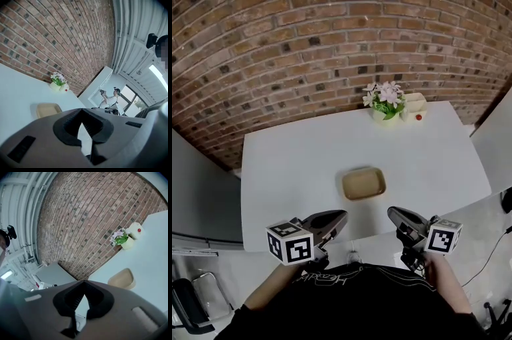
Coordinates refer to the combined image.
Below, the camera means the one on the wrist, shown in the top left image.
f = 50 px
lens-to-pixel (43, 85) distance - 41.1 cm
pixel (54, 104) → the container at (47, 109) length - 6.2 cm
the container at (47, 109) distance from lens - 25.1 cm
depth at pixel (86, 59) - 77.1 cm
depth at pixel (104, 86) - 209.4 cm
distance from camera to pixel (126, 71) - 208.2 cm
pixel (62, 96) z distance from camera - 54.4 cm
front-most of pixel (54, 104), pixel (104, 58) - pixel (54, 104)
